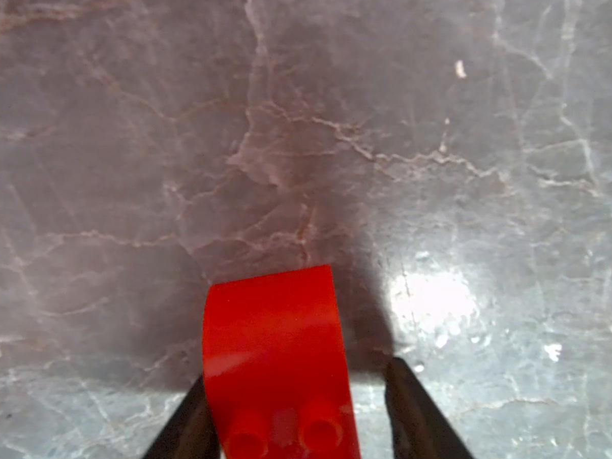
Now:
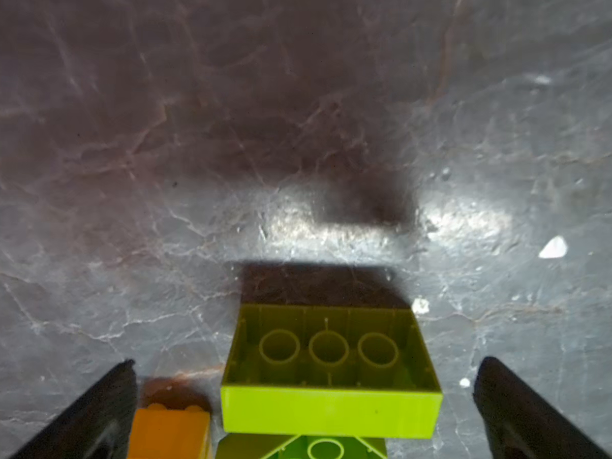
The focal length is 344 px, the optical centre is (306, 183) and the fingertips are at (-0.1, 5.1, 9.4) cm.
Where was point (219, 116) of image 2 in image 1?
[58, 356]
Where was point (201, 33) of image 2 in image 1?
[38, 282]
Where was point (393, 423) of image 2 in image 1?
out of view
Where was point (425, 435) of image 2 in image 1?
out of view
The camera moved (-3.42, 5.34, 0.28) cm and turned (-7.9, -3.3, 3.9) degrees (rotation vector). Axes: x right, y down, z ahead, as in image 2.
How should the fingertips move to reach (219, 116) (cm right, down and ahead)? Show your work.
Same point in image 1: (58, 356)
Lens distortion: small
Without the rotation = (58, 356) rotated by (7.9, 3.3, -3.9) degrees = (109, 309)
Disparity in y = 309 - 116 = 193 px
Pixels from centre = 309 - 183 = 126 px
Depth = (focal length · move down - pixels from centre · move ahead) / disparity = (344 · 5.34 - 126 · 0.28) / 193 = (1836.96 - 35.28) / 193 = 1801.68 / 193 = 9.3 cm
Right of the camera = (x - centre x) · depth / focal length = (219 - 306) · 9.3 / 344 = -2.4 cm
Down from the camera = (y - centre y) · depth / focal length = (116 - 183) · 9.3 / 344 = -1.8 cm
Offset = (right, down, depth) - fingertips = (-2.4, -1.8, 9.3) - (-0.1, 5.1, 9.4) = (-2.3, -6.9, -0.1) cm
If I closed now, would that point be between the fingertips? no
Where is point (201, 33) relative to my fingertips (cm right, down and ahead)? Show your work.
Same point in image 1: (38, 282)
Lens distortion: small
Without the rotation = (38, 282) rotated by (7.9, 3.3, -3.9) degrees = (81, 245)
Disparity in y = 245 - 33 = 212 px
Pixels from centre = 245 - 183 = 62 px
Depth = (focal length · move down - pixels from centre · move ahead) / disparity = (344 · 5.34 - 62 · 0.28) / 212 = (1836.96 - 17.36) / 212 = 1819.6 / 212 = 8.6 cm
Right of the camera ≈ -2.6 cm
Down from the camera ≈ -3.5 cm
Offset = (right, down, depth) - fingertips = (-2.6, -3.5, 8.6) - (-0.1, 5.1, 9.4) = (-2.5, -8.6, -0.8) cm
If I closed now, would that point be between the fingertips? no
